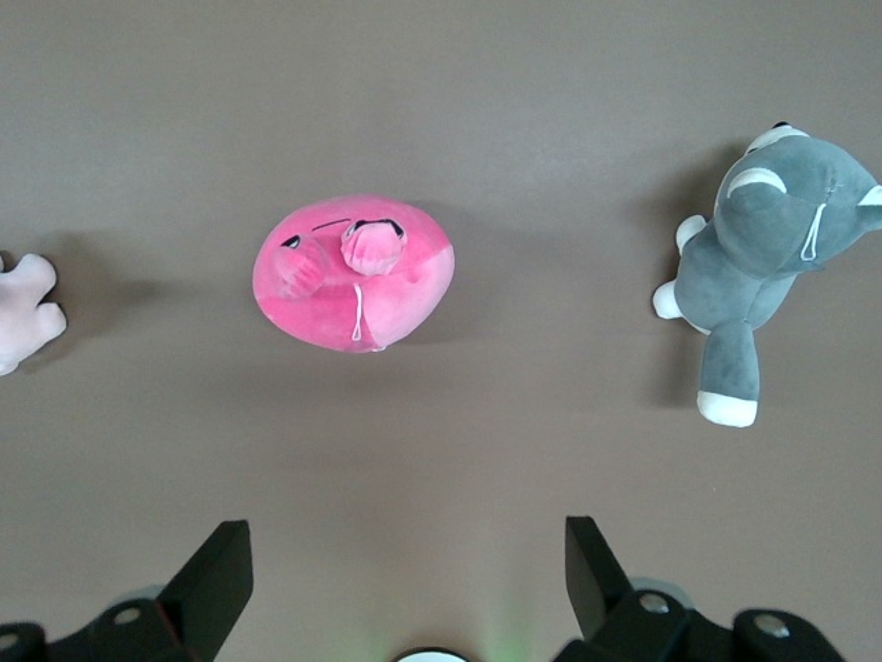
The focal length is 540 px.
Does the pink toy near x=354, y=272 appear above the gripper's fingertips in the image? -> yes
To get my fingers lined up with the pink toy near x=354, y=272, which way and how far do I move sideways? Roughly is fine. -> left: 2 inches
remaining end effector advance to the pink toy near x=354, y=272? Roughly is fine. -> roughly 11 inches
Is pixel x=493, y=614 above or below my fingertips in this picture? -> below
